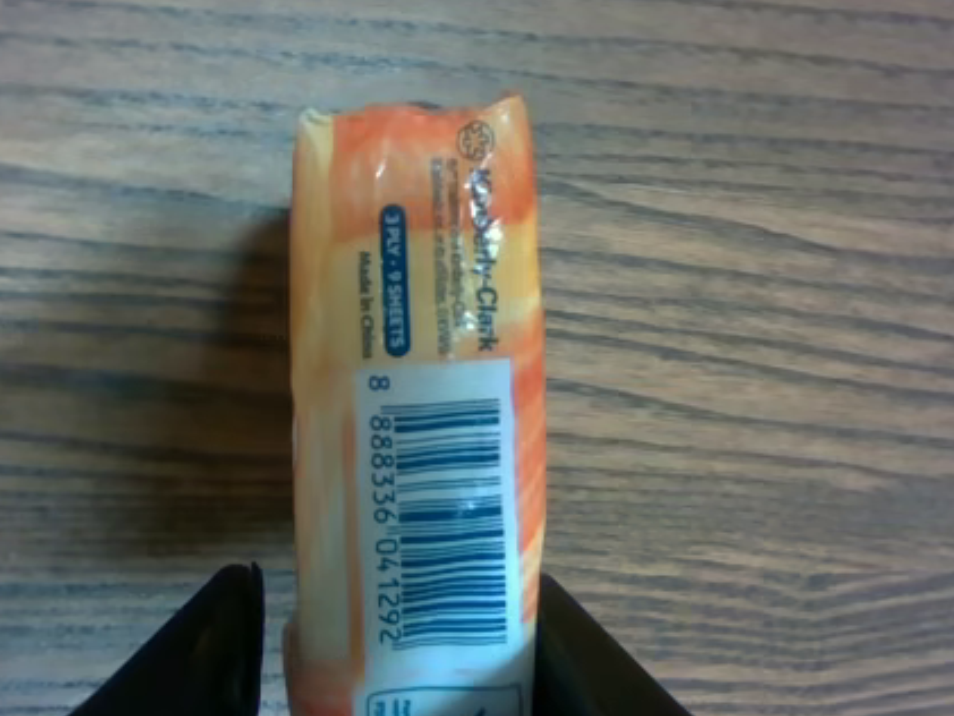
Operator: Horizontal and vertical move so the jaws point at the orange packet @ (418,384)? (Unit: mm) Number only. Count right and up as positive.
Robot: [3, 37]
